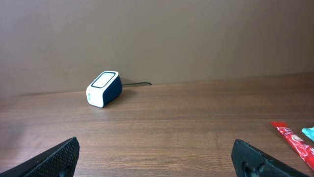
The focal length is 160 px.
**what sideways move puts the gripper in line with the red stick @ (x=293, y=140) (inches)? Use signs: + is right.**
10.1

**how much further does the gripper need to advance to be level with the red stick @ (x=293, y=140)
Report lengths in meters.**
0.156

